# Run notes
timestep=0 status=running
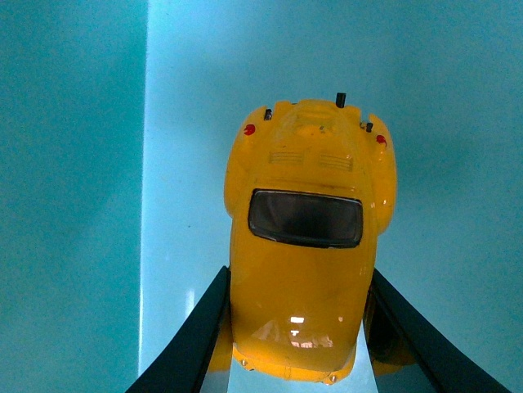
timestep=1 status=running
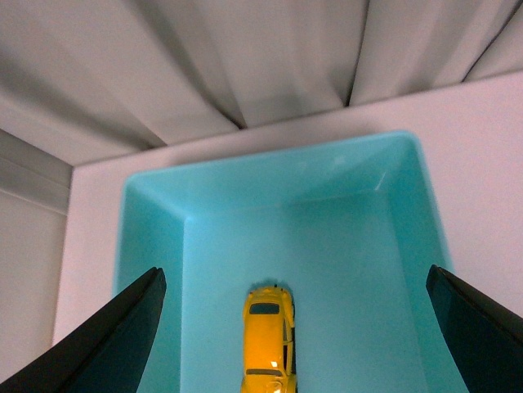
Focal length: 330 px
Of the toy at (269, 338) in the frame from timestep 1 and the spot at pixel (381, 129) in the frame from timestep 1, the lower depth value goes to the toy at (269, 338) in the frame from timestep 1.
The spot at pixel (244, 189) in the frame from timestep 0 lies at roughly 0.08 metres from the camera.
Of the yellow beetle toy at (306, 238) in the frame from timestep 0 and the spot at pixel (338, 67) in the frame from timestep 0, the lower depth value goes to the yellow beetle toy at (306, 238) in the frame from timestep 0.
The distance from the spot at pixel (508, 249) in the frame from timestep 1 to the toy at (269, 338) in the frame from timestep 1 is 0.23 metres.
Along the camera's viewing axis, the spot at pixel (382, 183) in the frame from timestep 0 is 0.08 metres out.
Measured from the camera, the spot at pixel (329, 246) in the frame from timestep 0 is 0.07 metres away.
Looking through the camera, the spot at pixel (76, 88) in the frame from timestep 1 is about 0.30 metres away.
